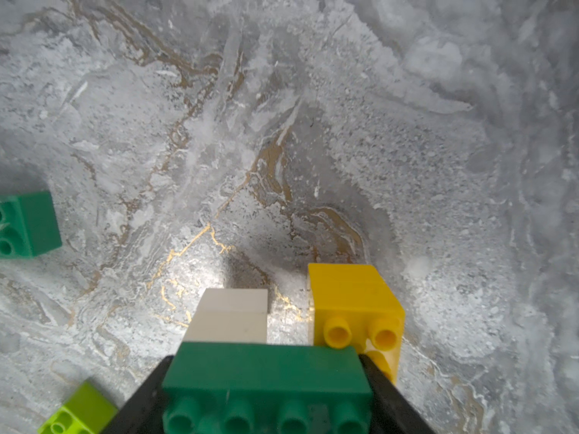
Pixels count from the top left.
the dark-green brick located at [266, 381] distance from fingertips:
23 millimetres
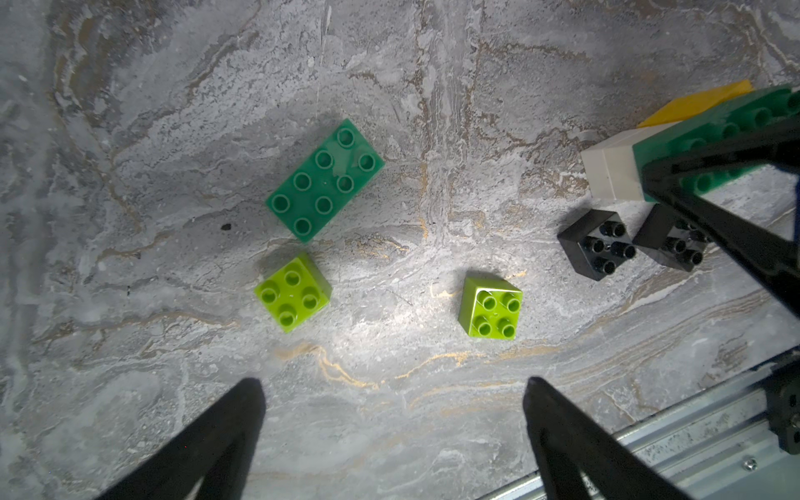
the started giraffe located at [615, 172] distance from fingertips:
176 millimetres
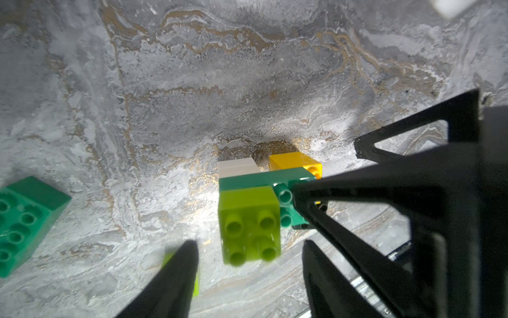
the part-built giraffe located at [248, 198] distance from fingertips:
28 millimetres
